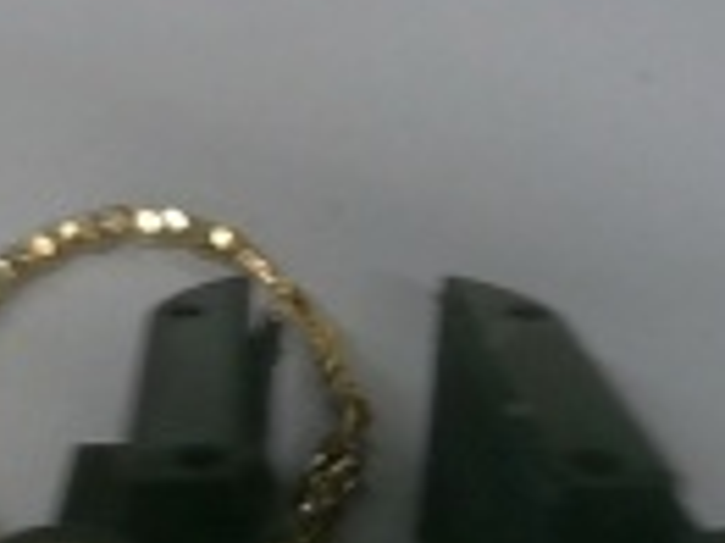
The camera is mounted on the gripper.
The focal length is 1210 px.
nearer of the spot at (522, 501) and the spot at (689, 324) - The spot at (522, 501)
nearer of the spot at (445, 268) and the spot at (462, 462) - The spot at (462, 462)
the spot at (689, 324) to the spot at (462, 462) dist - 0.045 m
